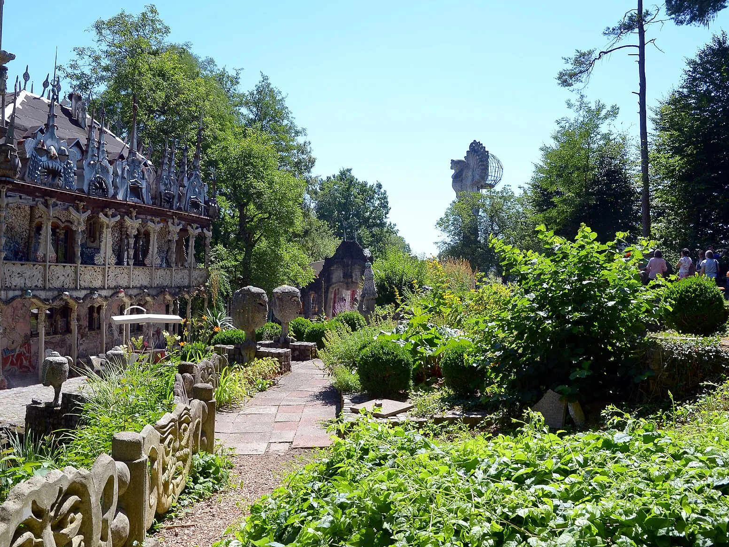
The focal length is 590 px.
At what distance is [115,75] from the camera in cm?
3007

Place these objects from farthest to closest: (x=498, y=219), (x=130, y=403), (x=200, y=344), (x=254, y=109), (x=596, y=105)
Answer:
(x=498, y=219) → (x=254, y=109) → (x=596, y=105) → (x=200, y=344) → (x=130, y=403)

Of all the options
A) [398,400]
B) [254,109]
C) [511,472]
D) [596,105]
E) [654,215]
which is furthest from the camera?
[254,109]

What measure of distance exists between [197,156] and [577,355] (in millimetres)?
23251

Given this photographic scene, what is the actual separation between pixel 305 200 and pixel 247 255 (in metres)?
14.6

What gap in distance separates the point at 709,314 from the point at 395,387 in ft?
14.7

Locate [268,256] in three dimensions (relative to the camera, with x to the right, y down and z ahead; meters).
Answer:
(-4.91, -0.87, 30.52)

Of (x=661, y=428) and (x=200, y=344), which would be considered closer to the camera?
(x=661, y=428)

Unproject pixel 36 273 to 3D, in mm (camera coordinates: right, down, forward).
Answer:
(-10527, 12, 19053)

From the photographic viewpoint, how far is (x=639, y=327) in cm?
703

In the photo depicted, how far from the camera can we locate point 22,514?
9.71 feet

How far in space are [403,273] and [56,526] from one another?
21438 millimetres

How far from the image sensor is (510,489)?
2.82 meters

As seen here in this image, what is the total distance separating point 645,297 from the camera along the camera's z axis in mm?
6819

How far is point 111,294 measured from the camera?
73.2 ft

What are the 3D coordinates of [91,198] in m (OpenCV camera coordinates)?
(-9.55, -2.62, 20.80)

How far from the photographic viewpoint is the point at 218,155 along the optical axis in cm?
3055

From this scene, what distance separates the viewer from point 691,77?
2487 cm

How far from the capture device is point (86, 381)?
7956mm

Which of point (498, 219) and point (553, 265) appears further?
point (498, 219)

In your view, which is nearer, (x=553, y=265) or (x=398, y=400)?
(x=553, y=265)

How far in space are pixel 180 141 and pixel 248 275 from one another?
7565 millimetres

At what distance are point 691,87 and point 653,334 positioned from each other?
70.1 feet
